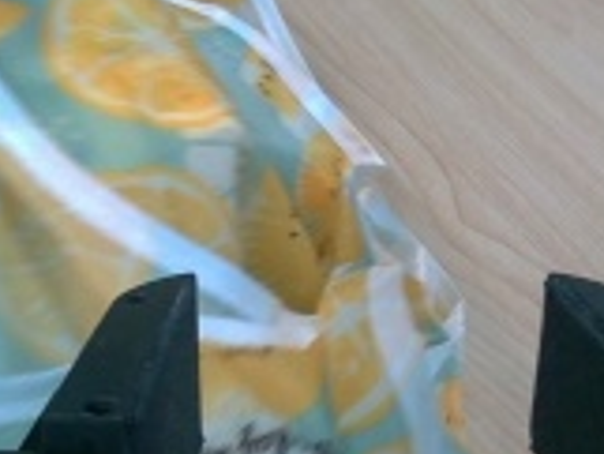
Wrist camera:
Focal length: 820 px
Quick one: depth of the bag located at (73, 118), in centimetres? About 18.4 cm.
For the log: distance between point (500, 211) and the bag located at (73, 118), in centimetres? Straight line: 17.2 cm.
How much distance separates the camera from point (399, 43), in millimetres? 362 mm or so.
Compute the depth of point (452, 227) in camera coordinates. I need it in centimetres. Its depth is about 29.5 cm.
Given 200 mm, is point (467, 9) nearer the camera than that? no
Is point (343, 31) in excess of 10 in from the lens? yes
